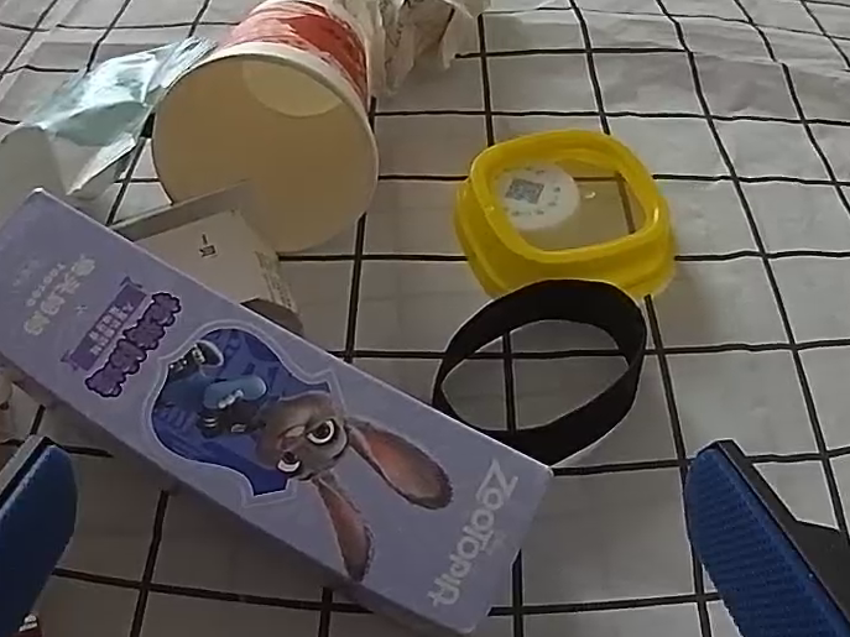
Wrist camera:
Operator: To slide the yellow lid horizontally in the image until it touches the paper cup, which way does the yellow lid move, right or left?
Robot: left
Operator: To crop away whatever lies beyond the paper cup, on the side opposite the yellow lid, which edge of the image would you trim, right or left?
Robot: left
